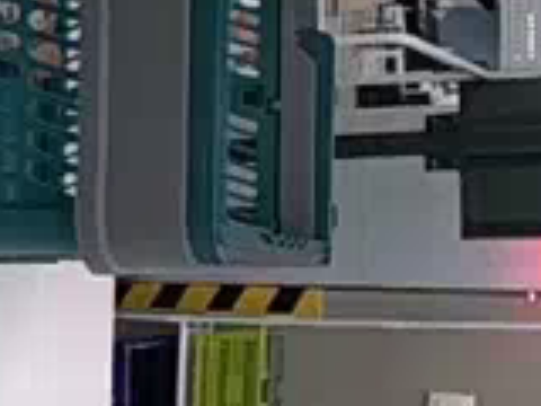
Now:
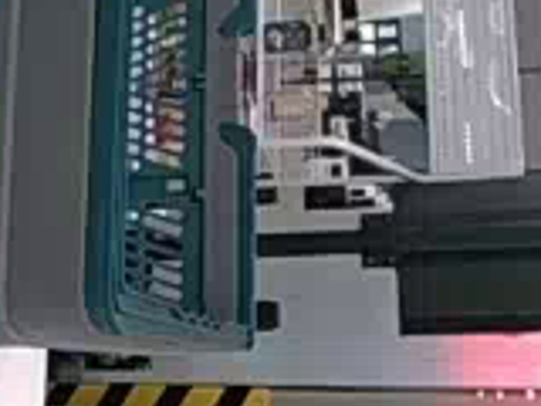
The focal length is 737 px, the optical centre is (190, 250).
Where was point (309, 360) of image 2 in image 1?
[364, 261]
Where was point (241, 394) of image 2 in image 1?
[295, 294]
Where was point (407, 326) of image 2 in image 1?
[469, 230]
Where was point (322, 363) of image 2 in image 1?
[377, 265]
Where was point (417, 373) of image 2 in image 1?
[473, 276]
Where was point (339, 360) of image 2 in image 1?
[395, 262]
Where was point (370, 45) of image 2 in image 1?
out of view
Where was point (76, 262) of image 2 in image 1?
[178, 193]
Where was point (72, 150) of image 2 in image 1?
[172, 75]
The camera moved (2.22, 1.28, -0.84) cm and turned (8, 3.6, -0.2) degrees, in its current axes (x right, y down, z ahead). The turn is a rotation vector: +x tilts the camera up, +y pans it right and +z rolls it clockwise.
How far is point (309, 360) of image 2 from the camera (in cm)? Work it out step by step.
In image 1: (364, 261)
Lens distortion: small
Corrected for the turn = (364, 261) rotated by (-8, -3.6, 0.2) degrees = (317, 365)
Shift in x = 317 − 309 = 8 px, too small to triangulate
Depth by eye ≈ 223.0 cm
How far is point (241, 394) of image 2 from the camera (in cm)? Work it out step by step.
In image 1: (295, 294)
Lens distortion: small
Corrected for the turn = (295, 294) rotated by (-8, -3.6, 0.2) degrees = (249, 398)
Shift in x = 249 − 241 = 8 px, too small to triangulate
Depth by eye ≈ 226.4 cm
